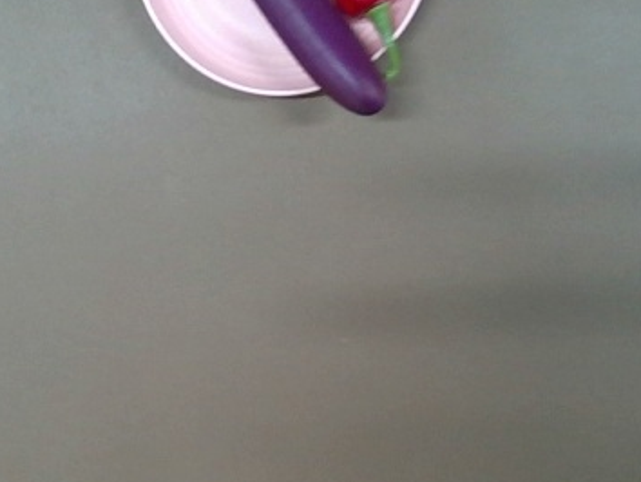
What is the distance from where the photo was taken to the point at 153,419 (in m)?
0.55

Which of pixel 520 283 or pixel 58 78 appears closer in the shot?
pixel 58 78

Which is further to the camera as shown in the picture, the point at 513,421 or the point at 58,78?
the point at 513,421

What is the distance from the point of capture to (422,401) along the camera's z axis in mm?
558

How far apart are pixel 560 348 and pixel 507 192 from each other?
0.13m

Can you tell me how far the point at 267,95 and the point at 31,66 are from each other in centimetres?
17.5

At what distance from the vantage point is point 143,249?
0.52 meters

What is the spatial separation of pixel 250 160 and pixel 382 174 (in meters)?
0.10

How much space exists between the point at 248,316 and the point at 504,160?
0.723ft

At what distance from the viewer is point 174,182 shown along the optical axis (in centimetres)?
51.7

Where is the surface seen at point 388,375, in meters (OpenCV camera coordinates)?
(0.052, 0.106, 0.553)

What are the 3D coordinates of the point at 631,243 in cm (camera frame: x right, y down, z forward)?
(22.8, 0.3, 54.4)

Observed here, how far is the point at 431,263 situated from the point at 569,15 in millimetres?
195

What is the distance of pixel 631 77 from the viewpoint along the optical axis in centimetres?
52.2

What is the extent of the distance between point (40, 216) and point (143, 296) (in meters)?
0.10

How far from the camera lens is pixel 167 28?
0.47m

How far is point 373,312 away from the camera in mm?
543

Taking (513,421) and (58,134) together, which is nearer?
(58,134)

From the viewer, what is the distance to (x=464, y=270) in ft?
1.78

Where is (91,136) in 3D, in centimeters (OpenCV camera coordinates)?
(-16.9, -7.7, 50.8)

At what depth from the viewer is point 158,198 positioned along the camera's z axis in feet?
1.70
